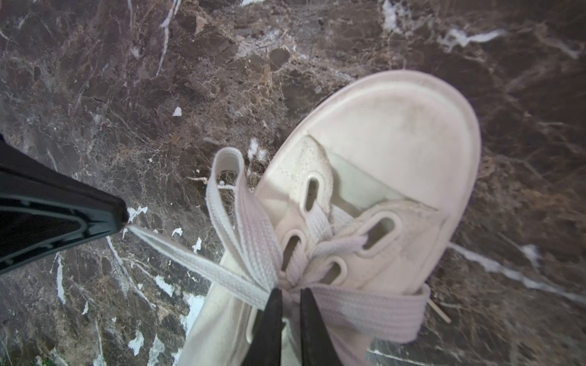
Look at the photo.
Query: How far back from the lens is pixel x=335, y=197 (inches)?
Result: ~4.1 inches
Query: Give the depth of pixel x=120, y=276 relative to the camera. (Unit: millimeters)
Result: ~210 millimeters
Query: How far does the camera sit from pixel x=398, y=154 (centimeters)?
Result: ~9.0 centimeters
